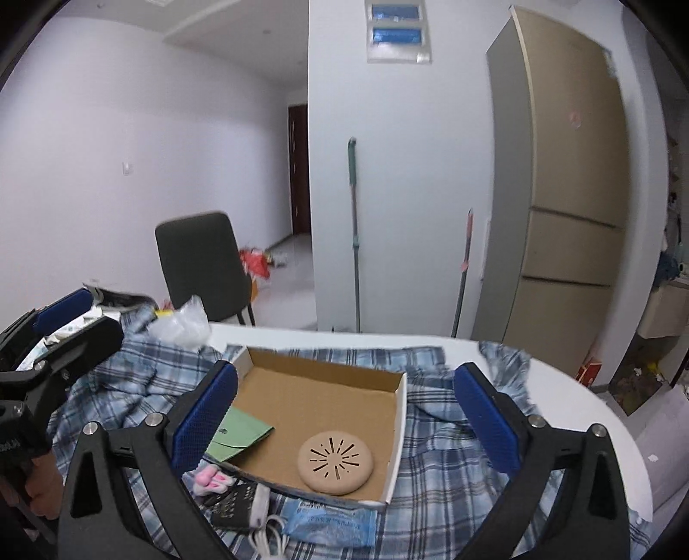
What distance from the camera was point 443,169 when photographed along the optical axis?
1.141 meters

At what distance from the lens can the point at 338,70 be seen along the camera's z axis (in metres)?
1.026

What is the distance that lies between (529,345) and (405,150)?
1059mm

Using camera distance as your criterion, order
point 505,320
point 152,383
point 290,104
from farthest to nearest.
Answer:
point 290,104 > point 505,320 > point 152,383

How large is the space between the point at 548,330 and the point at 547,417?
78.8cm

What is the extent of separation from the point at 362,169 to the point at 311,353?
107.5cm

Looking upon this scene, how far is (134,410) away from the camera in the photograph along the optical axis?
27.5 centimetres

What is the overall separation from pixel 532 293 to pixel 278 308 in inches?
73.56

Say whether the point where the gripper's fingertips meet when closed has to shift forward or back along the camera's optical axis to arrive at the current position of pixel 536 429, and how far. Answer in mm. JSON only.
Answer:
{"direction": "back", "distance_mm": 72}

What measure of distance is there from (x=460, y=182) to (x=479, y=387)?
131.0 centimetres

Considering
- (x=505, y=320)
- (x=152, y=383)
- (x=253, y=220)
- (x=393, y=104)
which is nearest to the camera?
(x=152, y=383)

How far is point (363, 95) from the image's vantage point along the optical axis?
42.11 inches

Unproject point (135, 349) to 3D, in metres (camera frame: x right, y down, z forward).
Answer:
(-0.339, 0.100, 0.324)

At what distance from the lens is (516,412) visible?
0.221 feet

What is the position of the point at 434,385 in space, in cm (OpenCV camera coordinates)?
(12.4, 13.3, 32.8)

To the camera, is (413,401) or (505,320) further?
(505,320)

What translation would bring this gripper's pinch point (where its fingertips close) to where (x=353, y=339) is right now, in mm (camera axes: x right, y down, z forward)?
(18, 58, 353)

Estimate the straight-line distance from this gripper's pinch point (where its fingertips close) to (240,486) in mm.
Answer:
189

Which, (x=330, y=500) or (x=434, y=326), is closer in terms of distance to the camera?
(x=330, y=500)

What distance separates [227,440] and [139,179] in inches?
77.77

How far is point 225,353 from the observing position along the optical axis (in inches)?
16.61

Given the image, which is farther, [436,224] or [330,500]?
[436,224]

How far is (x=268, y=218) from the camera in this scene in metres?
3.444

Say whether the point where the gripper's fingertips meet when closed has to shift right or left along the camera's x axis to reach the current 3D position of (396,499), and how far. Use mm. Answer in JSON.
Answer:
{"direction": "right", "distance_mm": 54}

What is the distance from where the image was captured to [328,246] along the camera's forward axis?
56.38 inches

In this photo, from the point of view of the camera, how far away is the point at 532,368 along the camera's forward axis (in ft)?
1.189

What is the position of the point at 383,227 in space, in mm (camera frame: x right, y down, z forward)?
(205, -311, 1327)
